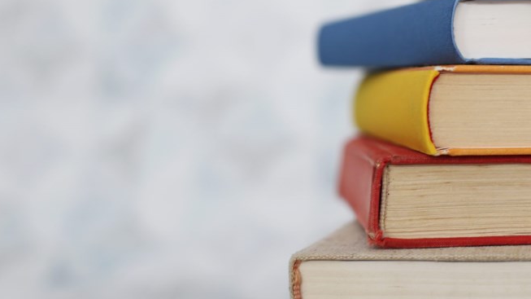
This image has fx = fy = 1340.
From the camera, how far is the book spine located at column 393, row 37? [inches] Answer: I'd estimate 21 in.
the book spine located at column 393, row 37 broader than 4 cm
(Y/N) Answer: N.
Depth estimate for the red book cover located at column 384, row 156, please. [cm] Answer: It's roughly 50 cm from the lens.
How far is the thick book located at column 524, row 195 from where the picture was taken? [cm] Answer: Around 50 cm.
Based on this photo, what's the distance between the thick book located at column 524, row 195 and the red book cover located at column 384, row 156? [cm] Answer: roughly 5 cm
